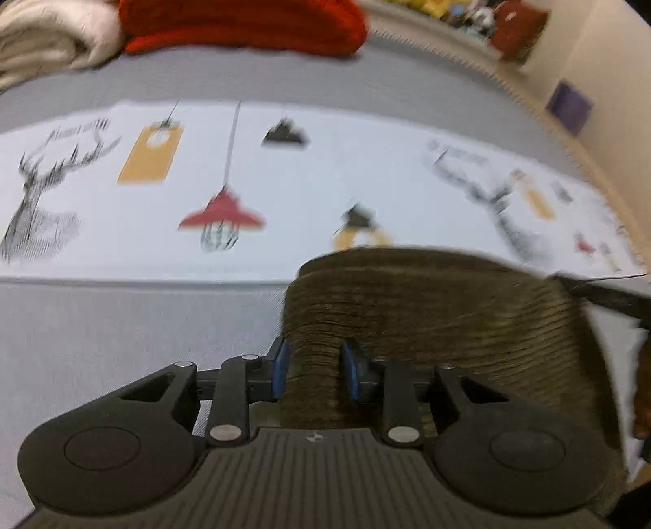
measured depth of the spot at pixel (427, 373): 97 mm.
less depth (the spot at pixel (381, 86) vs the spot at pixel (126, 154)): The spot at pixel (126, 154).
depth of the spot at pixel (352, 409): 133 mm.
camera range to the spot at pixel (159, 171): 284 mm.
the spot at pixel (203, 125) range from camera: 343 mm.
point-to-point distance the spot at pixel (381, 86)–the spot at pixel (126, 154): 495 mm.
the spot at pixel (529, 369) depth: 152 mm.
